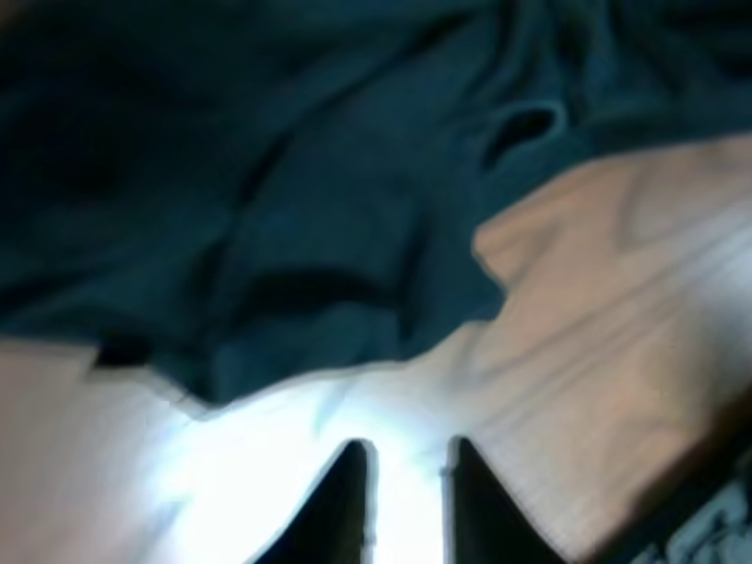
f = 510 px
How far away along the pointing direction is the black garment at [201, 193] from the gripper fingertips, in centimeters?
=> 14.8 cm
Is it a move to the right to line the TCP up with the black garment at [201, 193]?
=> no
